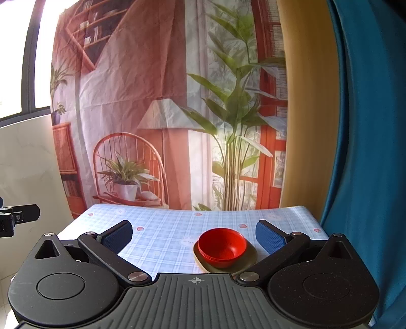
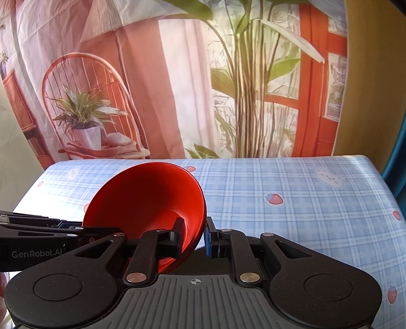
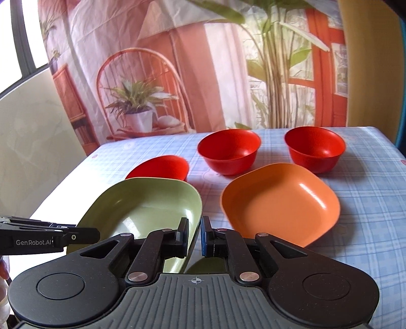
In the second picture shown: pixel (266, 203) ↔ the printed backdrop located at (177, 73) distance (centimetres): 33
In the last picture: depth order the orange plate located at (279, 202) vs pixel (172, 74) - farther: pixel (172, 74)
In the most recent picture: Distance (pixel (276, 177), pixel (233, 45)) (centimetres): 40
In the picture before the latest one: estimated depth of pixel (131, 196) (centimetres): 19
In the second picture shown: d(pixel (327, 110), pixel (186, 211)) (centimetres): 39
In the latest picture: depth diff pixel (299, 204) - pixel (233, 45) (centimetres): -18
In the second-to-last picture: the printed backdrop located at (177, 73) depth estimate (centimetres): 40
